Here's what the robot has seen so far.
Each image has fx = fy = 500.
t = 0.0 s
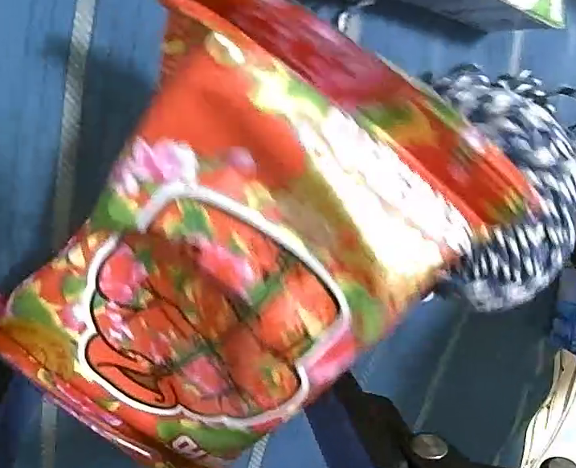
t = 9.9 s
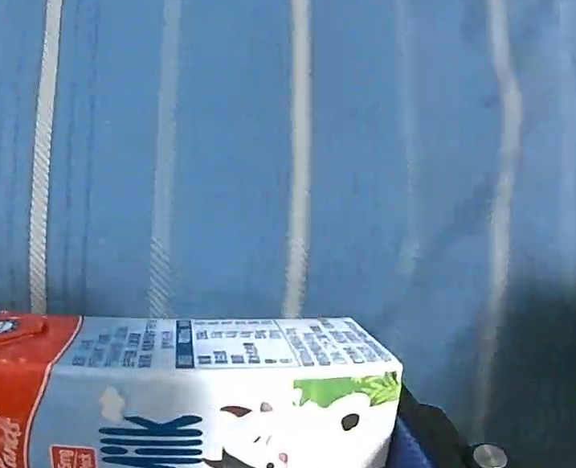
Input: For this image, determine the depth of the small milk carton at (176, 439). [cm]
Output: 7.8 cm.
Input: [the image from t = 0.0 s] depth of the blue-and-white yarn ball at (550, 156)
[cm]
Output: 12.4 cm.
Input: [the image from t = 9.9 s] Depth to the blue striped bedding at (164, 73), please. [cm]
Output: 10.8 cm.
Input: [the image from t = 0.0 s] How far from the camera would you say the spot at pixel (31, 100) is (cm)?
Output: 10.9 cm.
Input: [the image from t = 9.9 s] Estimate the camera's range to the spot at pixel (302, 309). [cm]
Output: 12.0 cm.
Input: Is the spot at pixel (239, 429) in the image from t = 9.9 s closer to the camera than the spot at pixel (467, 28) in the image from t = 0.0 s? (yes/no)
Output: Yes.
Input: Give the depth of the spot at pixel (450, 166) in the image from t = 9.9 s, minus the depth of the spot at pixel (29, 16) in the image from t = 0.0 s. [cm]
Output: 2.5 cm.
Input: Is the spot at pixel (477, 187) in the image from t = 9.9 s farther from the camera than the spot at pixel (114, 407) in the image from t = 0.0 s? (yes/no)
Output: Yes.
